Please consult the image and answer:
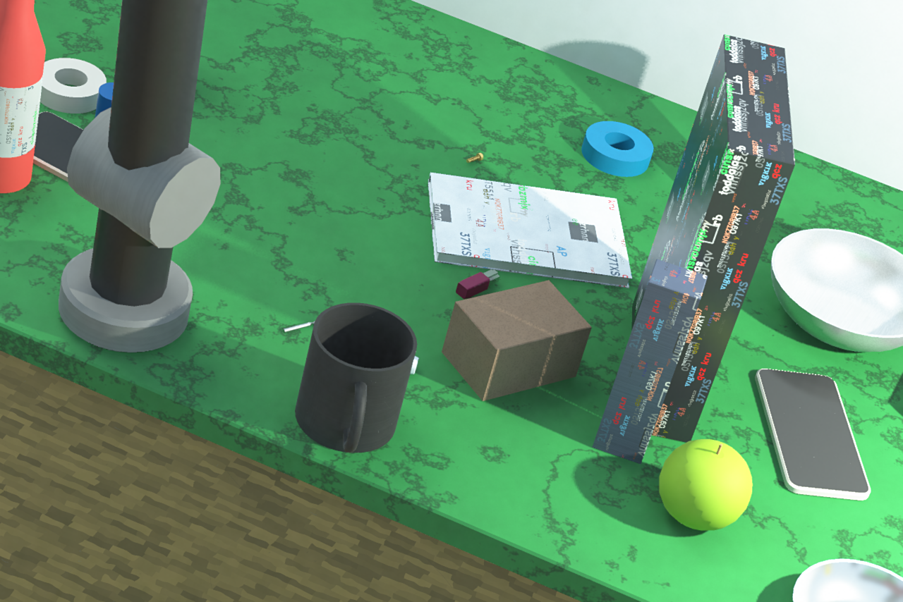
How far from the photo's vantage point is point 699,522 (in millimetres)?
1772

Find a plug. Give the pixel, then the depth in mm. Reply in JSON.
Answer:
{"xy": [477, 283], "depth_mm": 1984}

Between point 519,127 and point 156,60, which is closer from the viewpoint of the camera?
point 156,60

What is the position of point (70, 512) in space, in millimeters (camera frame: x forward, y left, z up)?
(2697, 477, -265)

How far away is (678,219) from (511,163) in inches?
13.39

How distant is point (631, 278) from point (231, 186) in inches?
15.28

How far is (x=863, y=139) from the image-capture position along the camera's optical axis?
227.9 centimetres

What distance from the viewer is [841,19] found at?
2216 millimetres

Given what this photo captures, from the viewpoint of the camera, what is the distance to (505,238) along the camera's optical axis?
205.2cm

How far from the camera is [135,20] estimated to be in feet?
5.411

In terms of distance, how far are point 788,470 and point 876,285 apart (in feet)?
1.027

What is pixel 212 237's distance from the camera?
1977 millimetres

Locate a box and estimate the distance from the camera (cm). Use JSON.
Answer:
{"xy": [650, 360], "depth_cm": 179.0}

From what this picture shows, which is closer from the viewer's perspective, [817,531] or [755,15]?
[817,531]

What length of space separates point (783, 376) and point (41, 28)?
82.5 centimetres

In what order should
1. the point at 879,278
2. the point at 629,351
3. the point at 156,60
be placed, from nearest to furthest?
1. the point at 156,60
2. the point at 629,351
3. the point at 879,278

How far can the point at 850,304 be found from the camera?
210.2cm

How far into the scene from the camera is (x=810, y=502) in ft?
6.110

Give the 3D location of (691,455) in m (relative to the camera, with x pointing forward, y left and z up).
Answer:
(1.774, -0.197, -0.127)
